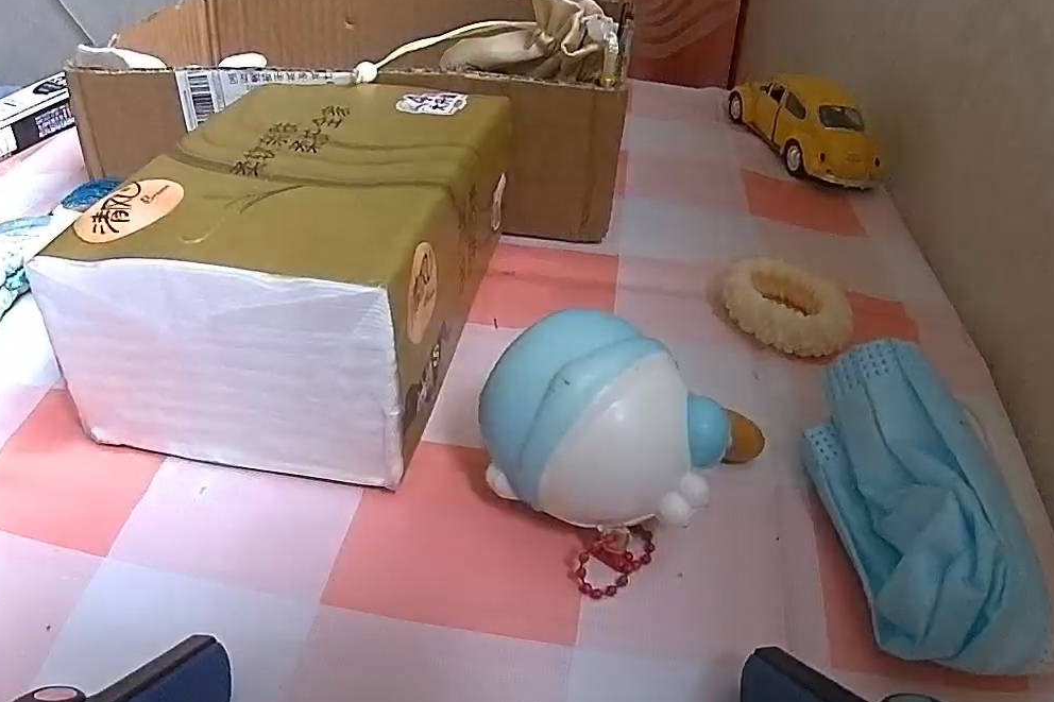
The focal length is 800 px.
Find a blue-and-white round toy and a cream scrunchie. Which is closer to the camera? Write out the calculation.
Blue-and-white round toy: pixel (595, 432), depth ≈ 15.8 cm
Cream scrunchie: pixel (795, 312), depth ≈ 23.1 cm
Depths: 15.8 < 23.1
Closer: blue-and-white round toy
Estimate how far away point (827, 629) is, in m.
0.162
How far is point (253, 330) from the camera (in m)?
0.163
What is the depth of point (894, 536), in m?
0.157
